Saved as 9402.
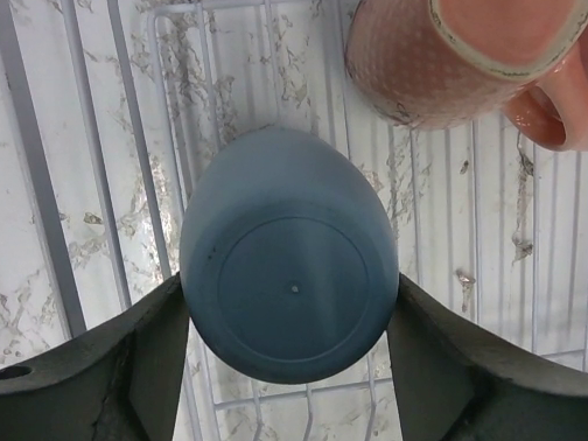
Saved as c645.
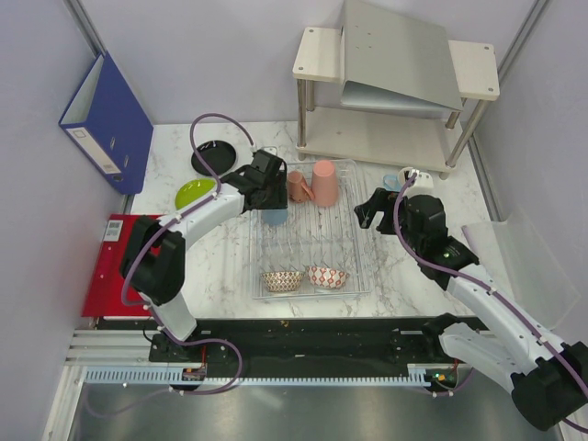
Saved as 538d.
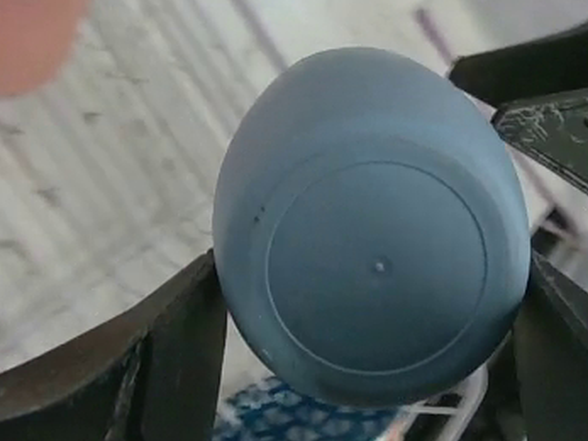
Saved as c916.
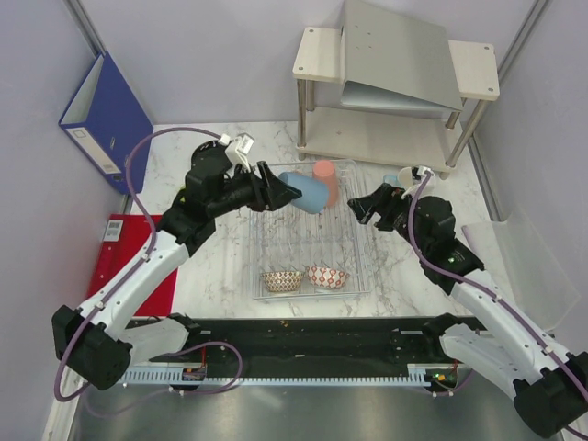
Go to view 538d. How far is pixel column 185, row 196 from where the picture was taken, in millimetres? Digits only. 457
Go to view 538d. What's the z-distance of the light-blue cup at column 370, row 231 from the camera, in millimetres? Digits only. 115
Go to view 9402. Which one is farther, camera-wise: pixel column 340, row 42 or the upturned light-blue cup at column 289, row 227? pixel column 340, row 42
